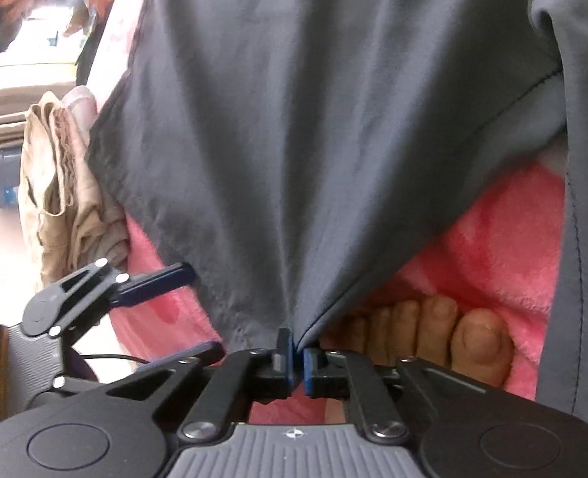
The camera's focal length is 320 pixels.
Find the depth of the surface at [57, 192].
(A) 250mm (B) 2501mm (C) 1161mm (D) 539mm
A
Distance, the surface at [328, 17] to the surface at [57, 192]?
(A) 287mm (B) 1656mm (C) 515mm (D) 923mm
A
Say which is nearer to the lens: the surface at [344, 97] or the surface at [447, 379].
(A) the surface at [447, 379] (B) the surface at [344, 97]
A
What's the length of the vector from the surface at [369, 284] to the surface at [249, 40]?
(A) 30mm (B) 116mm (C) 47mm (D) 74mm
B
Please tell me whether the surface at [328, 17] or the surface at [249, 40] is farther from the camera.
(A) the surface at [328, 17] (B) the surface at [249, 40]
B
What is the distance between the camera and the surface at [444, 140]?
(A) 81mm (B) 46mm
A
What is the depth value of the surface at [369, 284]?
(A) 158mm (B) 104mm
B
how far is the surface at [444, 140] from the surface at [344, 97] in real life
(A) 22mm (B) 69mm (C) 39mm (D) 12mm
C
